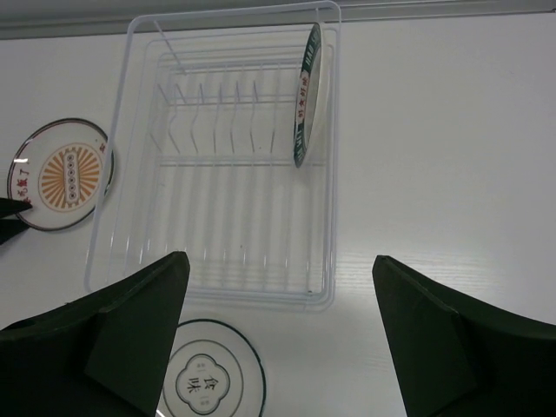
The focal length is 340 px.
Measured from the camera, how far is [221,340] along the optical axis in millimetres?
487

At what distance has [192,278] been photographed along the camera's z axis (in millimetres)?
514

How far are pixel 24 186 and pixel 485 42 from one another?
2.641ft

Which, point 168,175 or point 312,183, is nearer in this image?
point 312,183

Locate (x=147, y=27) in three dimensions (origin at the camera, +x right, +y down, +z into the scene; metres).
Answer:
(-0.258, -0.349, 0.637)

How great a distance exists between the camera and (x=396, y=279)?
0.119 meters

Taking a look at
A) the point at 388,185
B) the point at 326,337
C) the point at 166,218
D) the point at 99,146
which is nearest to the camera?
the point at 326,337

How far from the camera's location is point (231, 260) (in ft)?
1.679

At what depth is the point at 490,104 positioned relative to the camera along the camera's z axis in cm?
50.4

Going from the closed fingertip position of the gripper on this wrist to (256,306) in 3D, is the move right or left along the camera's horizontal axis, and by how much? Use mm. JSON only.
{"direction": "left", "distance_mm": 37}

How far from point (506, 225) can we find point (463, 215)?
0.184ft

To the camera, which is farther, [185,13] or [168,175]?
[185,13]

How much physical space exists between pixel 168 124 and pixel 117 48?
20.3cm

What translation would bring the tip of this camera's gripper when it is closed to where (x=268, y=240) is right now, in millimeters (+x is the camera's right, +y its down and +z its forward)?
(-20, 19, 361)

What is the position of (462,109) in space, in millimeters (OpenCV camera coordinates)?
(268, -154, 509)

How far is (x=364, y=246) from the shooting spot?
1.596 ft

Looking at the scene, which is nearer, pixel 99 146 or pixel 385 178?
pixel 385 178

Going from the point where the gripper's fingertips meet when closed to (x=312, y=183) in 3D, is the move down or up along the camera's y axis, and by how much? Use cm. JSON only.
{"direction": "up", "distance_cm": 6.5}

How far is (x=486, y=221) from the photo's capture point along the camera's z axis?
0.468 meters

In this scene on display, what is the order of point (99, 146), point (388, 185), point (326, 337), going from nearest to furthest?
point (326, 337) < point (388, 185) < point (99, 146)

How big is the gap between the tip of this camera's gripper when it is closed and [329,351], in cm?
36.1

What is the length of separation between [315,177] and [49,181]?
1.514 ft

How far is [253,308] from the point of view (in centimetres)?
49.1

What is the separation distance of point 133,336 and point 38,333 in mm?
34

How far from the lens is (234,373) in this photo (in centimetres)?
47.4

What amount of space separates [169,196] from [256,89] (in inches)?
8.96

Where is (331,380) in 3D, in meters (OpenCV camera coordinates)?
(0.063, 0.225, 0.453)
